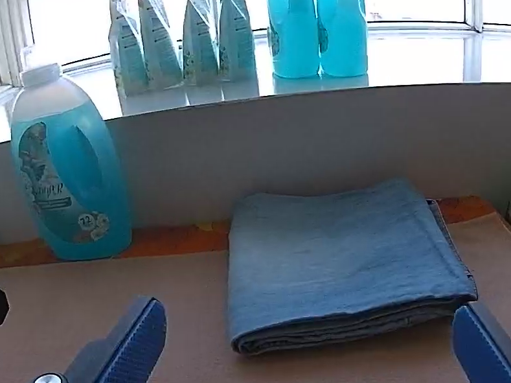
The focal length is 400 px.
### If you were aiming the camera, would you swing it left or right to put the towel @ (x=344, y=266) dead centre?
Right

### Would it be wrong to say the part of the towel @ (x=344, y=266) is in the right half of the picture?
No

